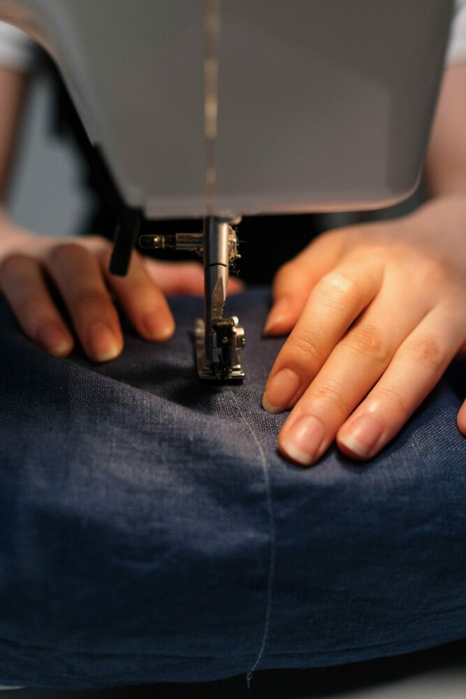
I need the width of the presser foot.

I'd say 0.6 inches.

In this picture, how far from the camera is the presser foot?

The presser foot sits about 12.8 inches away.

